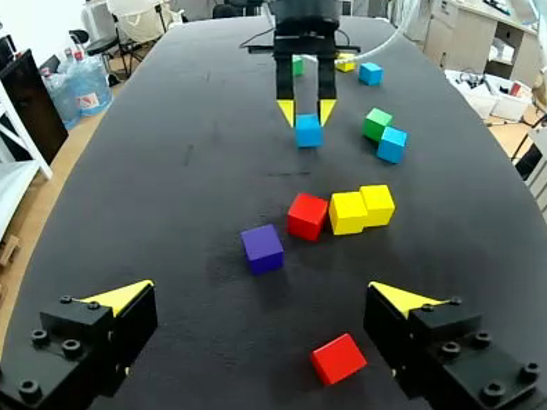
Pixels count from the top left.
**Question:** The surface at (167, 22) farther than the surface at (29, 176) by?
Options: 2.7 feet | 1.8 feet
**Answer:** 1.8 feet

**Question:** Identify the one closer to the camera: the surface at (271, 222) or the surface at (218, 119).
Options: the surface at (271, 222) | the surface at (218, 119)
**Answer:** the surface at (271, 222)

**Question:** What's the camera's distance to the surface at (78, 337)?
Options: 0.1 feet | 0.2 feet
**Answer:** 0.2 feet

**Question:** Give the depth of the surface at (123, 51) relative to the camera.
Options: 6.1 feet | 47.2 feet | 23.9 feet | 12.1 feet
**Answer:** 6.1 feet

